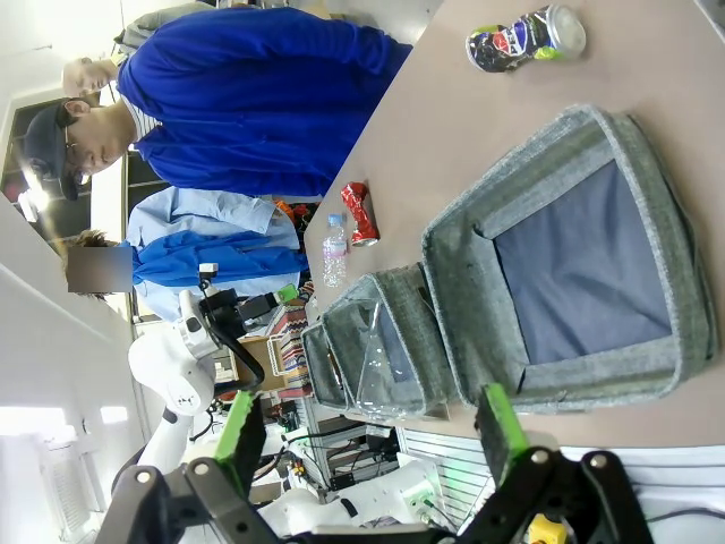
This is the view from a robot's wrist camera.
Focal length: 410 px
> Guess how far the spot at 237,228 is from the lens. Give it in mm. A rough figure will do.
1315 mm
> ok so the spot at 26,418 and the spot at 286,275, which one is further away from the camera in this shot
the spot at 26,418
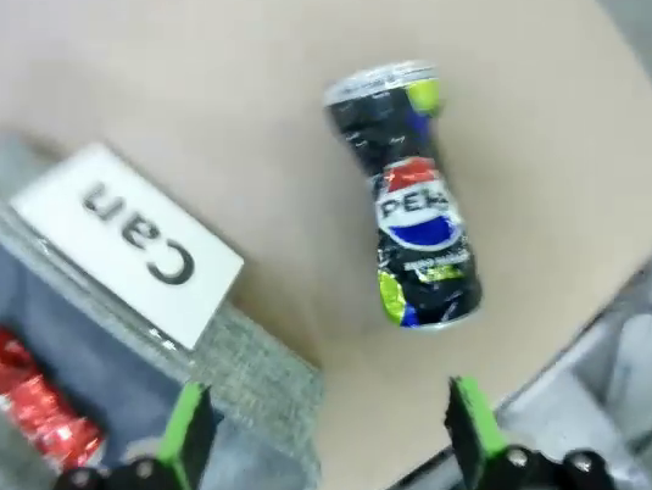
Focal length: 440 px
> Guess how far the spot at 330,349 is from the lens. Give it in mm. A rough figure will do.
276 mm
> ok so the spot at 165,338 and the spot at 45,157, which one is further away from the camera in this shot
the spot at 45,157
